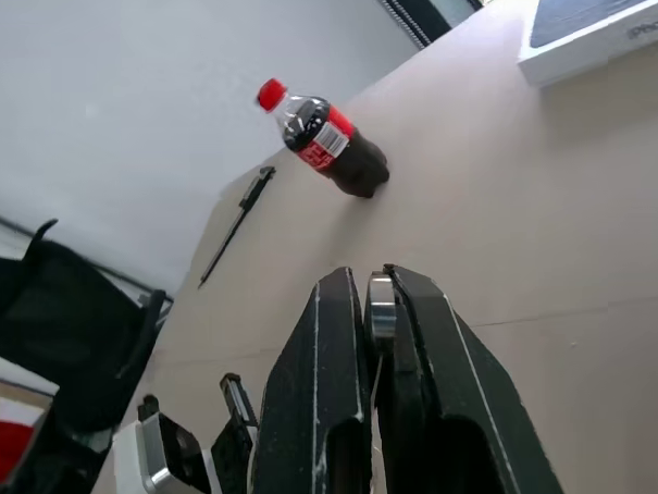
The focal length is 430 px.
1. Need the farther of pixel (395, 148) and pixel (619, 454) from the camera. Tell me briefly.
That would be pixel (395, 148).
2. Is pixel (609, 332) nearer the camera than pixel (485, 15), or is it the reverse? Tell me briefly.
Closer: pixel (609, 332)
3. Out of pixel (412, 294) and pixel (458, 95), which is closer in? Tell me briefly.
Looks like pixel (412, 294).
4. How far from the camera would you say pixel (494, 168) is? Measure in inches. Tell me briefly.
It's 13.5 inches away.
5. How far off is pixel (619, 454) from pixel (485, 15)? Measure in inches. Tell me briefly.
About 17.2 inches, straight-line.
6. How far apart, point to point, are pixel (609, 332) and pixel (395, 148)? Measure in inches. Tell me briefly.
Estimated: 11.8 inches.
